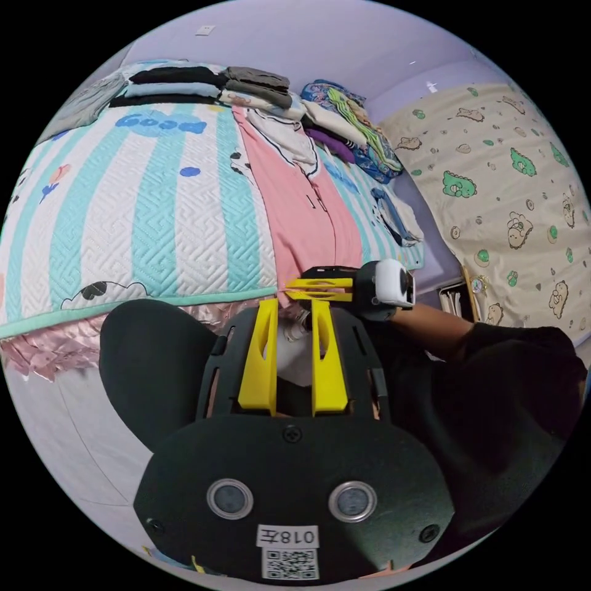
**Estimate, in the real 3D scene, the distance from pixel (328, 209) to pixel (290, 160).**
That's roughly 22.1 centimeters.

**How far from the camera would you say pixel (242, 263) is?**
The camera is 32.9 centimeters from pixel (242, 263).

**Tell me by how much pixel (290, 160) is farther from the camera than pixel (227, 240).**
I'd say 17.9 centimeters.

